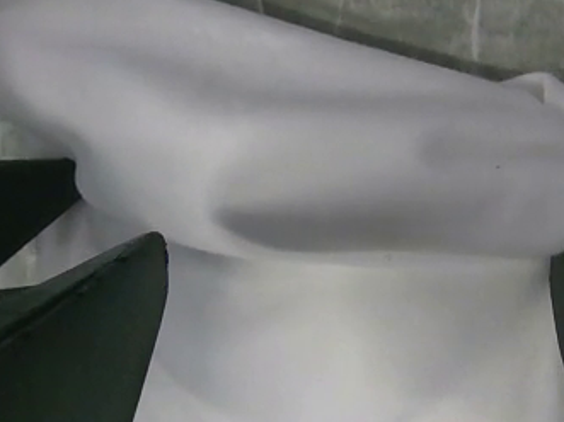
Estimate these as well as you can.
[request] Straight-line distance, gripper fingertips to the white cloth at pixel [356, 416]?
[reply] 6.1 cm
